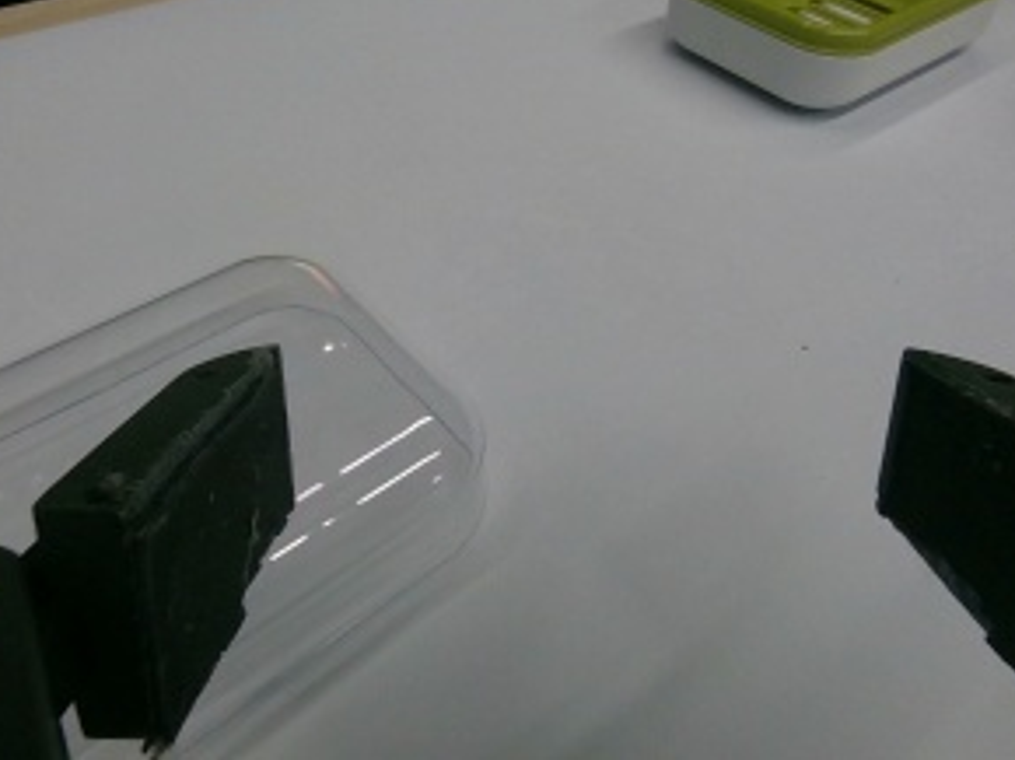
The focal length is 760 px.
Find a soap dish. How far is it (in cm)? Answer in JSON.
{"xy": [852, 33], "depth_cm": 27.3}
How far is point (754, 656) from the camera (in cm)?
15.8
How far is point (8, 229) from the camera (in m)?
0.245
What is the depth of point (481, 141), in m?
0.284
